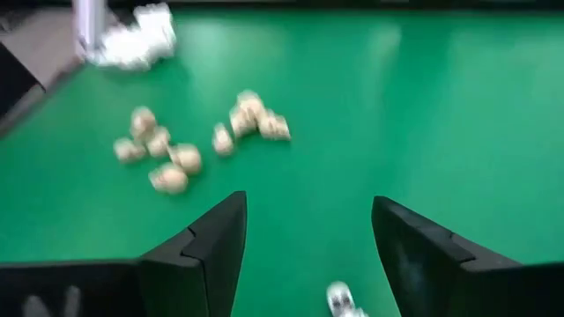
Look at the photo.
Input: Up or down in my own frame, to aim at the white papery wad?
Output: up
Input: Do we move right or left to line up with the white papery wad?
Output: left
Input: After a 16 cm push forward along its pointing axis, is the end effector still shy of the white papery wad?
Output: yes
